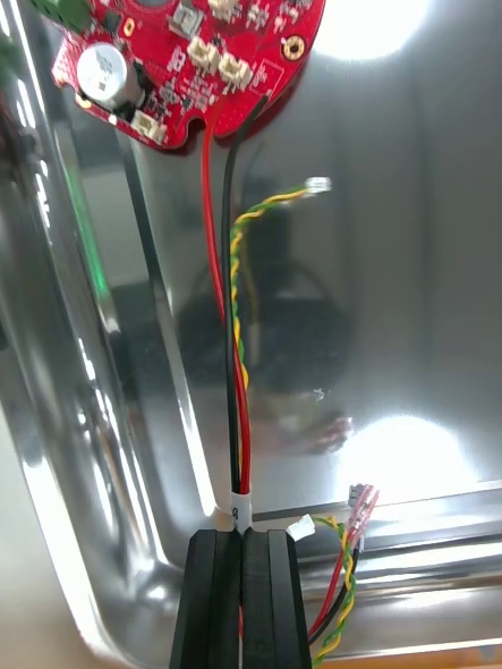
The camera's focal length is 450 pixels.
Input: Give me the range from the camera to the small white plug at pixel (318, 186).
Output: 0.155 metres
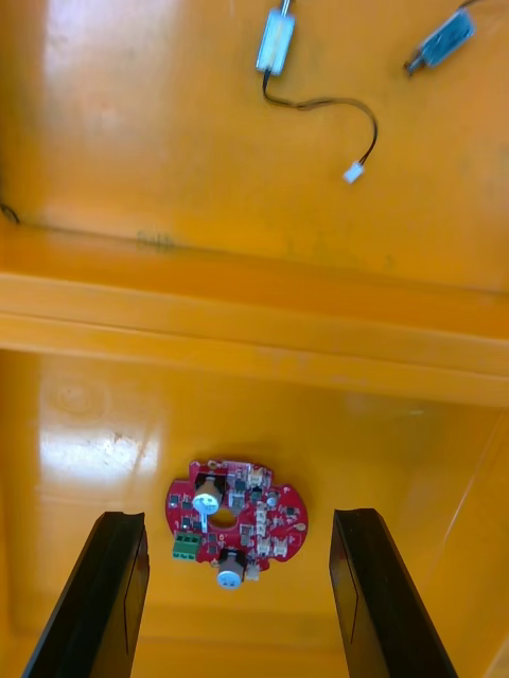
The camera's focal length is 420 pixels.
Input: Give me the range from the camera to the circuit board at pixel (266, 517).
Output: 0.258 metres
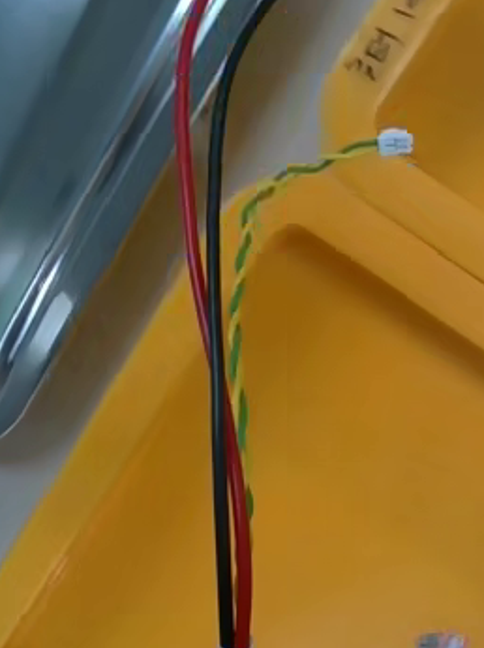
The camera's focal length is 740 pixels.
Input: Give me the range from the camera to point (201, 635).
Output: 0.310 metres
